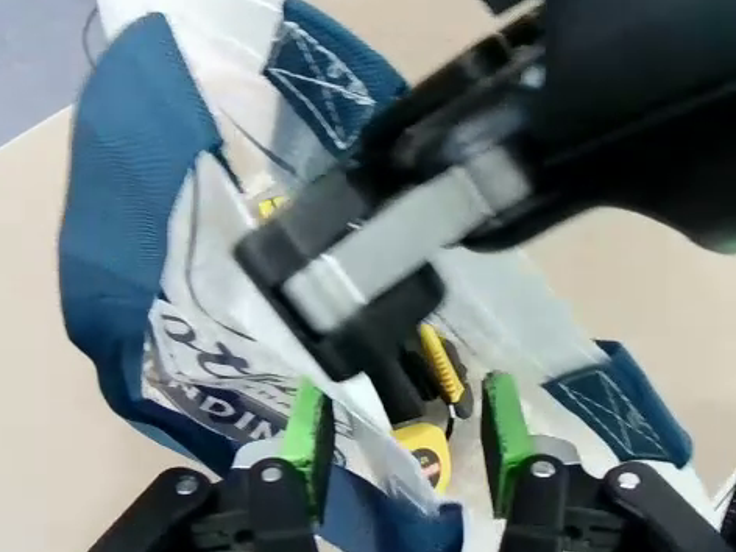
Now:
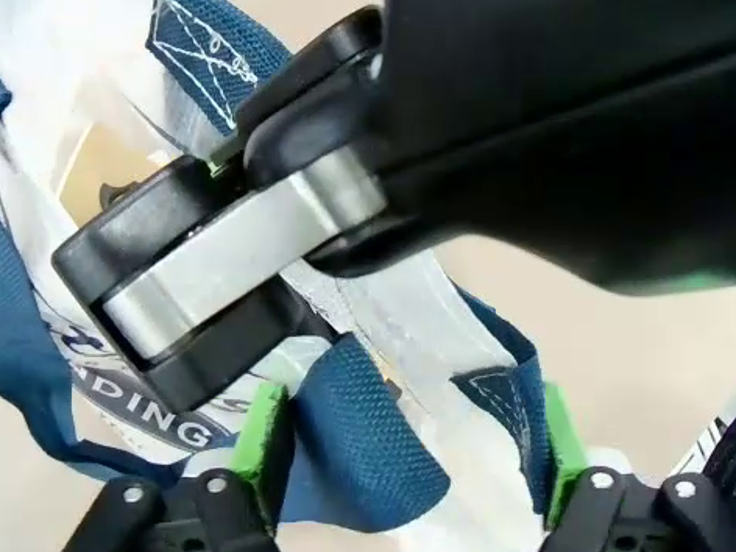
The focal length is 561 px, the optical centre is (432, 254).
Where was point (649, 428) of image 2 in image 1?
[716, 432]
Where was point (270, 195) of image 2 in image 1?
[432, 185]
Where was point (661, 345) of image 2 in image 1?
[724, 350]
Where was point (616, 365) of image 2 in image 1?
[682, 371]
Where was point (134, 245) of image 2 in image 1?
[312, 233]
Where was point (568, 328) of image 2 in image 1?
[634, 337]
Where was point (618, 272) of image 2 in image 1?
[714, 225]
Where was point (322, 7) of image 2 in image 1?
[380, 38]
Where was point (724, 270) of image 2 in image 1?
out of view
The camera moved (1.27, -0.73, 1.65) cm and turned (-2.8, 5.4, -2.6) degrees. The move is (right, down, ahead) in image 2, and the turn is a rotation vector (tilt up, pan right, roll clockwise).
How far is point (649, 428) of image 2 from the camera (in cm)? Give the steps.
Match in image 1: (716, 432)
Lens distortion: too large to triangulate
Depth by eye ≈ 48.9 cm
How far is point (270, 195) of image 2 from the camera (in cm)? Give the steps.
Match in image 1: (432, 185)
Lens distortion: small
Without the rotation = (432, 185) rotated by (2.8, -5.4, 2.6) degrees = (383, 155)
Parallax in x = 383 − 270 = 113 px
Pixels from centre = 383 − 432 = -49 px
Depth = (focal length × move right − pixels from centre × move ahead) ÷ parallax = (561 × 1.27 − (-49) × 1.65) ÷ 113 = (712.47 − (-80.85)) ÷ 113 = 793.32 ÷ 113 = 7.0 cm
